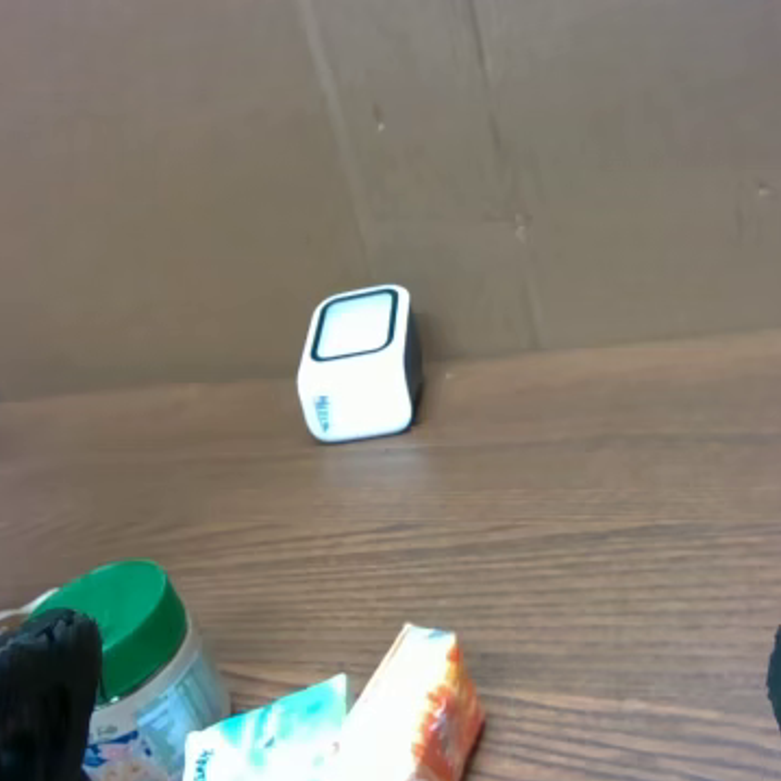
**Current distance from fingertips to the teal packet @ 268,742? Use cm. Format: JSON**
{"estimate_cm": 22.5}

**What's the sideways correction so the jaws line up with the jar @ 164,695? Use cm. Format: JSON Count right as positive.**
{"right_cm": -11.2}

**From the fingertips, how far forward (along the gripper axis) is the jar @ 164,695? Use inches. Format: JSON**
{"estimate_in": 5.2}

